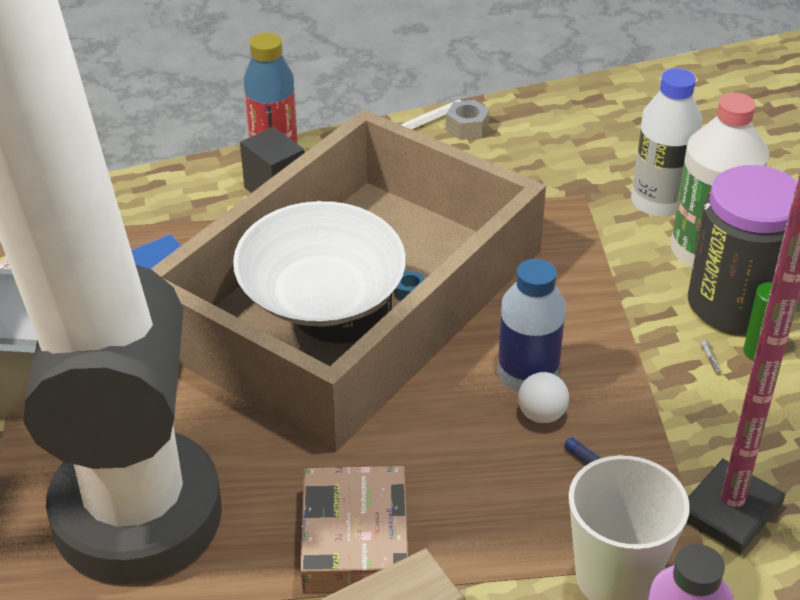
### I'd like to know the distance between the box at (351, 525) and the jar at (738, 243). Round it.
about 39 cm

### I'd like to know the distance between the surface at (757, 271) and the nut at (467, 119). Round it.
about 37 cm

### I'd like to know the distance between the surface at (308, 207) and the bottle at (665, 143). Round it.
about 33 cm

